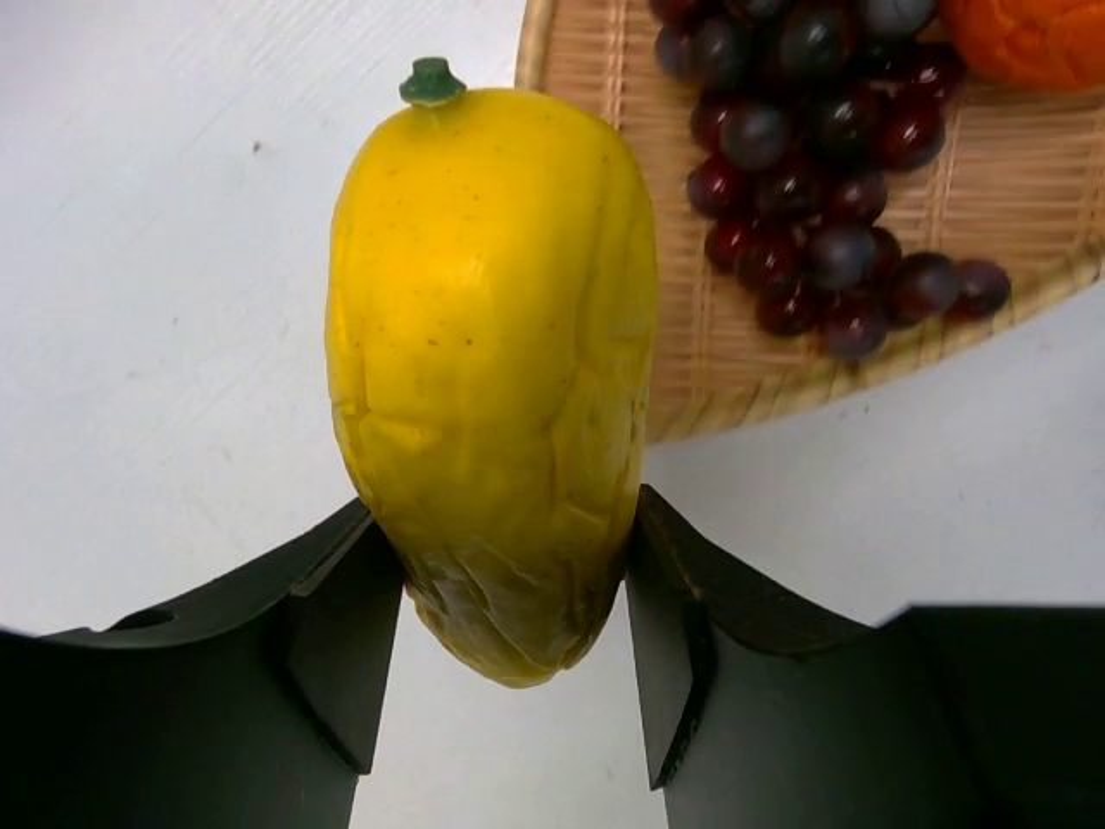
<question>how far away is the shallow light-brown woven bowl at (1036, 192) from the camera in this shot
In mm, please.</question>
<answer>Estimated at 219mm.</answer>
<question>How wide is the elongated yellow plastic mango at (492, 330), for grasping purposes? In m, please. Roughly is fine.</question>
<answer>0.05m or so.</answer>
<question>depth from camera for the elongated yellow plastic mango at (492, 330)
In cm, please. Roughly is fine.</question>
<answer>The camera is 8cm from the elongated yellow plastic mango at (492, 330).</answer>
